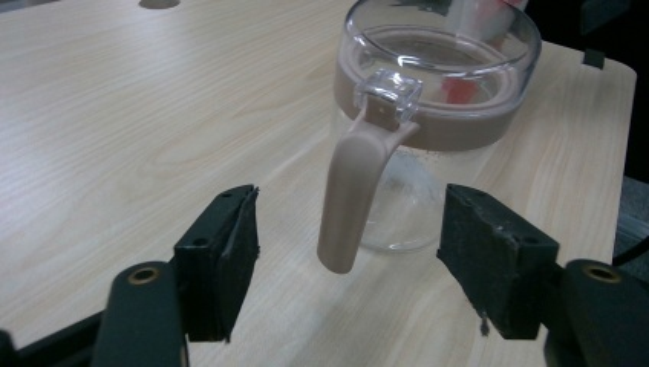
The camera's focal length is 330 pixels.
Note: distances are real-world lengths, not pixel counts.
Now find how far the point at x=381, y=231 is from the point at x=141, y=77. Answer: About 25.6 cm apart.
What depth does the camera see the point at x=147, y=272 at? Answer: 6.6 cm from the camera.
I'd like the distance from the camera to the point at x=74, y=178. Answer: Roughly 20.5 cm.
